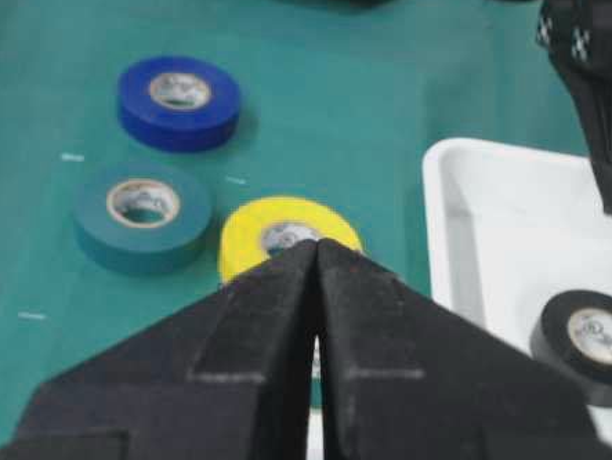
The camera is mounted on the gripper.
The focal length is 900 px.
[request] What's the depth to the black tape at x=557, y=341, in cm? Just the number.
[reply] 45.6
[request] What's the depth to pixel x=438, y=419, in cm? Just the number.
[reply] 6.4
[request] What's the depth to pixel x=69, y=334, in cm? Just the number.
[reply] 42.6
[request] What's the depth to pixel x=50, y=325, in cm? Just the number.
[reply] 42.8
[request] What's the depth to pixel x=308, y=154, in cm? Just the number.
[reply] 56.2
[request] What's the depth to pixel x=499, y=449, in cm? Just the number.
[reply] 6.0
